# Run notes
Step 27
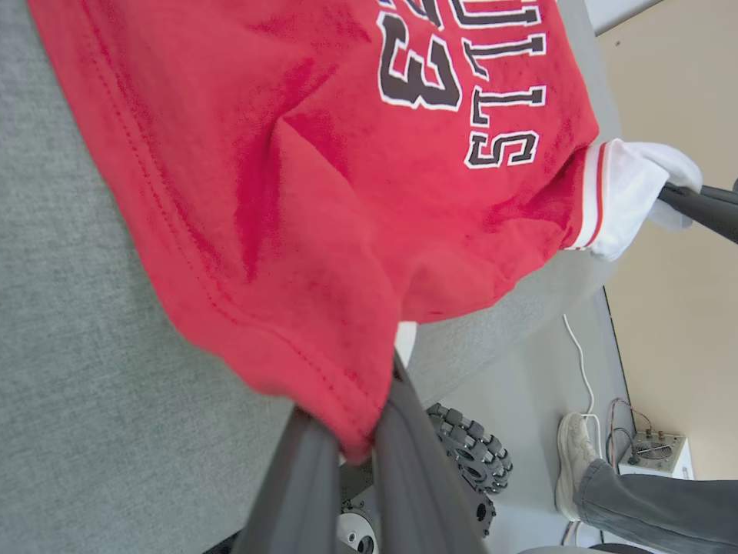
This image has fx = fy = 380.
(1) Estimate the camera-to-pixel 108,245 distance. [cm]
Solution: 11cm
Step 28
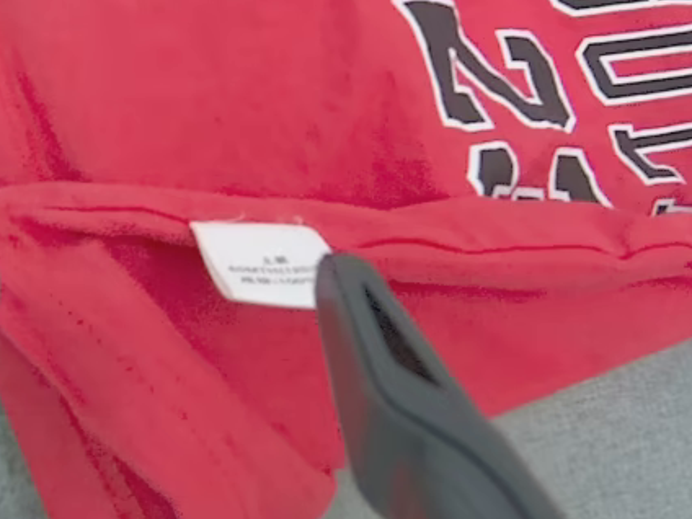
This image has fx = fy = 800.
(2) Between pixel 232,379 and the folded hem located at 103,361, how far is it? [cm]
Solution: 4cm
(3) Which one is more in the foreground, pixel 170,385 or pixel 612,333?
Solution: Pixel 170,385
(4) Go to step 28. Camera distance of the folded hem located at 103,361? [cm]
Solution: 14cm
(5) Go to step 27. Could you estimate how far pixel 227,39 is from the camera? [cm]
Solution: 12cm
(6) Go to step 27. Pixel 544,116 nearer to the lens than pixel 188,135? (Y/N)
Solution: N
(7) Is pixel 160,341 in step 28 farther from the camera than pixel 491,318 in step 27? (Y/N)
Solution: N
